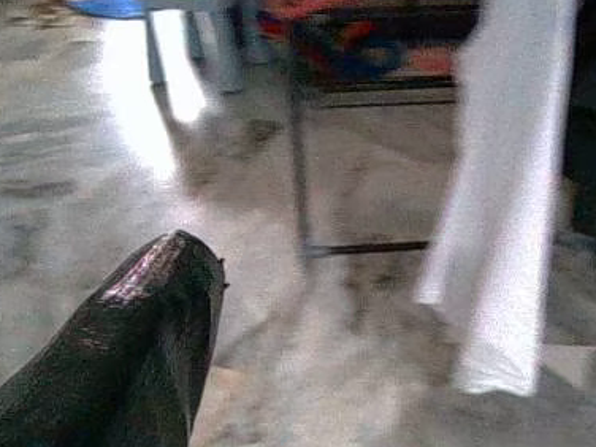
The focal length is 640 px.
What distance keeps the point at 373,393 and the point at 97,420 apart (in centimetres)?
96.0

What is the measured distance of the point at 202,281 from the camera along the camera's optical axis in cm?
9.1

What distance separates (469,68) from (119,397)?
0.696 m

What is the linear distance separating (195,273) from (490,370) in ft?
2.054

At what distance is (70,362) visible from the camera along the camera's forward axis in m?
0.068

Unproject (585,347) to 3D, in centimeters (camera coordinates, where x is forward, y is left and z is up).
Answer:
(101.8, -47.8, -20.7)

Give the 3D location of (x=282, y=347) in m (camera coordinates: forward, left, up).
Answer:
(1.076, 0.024, -0.209)

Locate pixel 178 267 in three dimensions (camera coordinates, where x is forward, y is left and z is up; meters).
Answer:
(0.089, 0.016, -0.006)

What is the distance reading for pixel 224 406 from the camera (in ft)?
3.239

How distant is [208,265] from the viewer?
96mm

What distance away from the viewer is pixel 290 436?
93.0 centimetres

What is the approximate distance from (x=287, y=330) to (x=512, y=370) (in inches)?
20.43

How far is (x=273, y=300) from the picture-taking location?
117.4cm

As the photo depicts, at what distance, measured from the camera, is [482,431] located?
35.66 inches

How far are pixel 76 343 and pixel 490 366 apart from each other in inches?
25.35

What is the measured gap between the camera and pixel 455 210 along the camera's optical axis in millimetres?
734

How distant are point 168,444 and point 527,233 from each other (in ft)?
1.950

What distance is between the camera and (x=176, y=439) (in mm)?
83
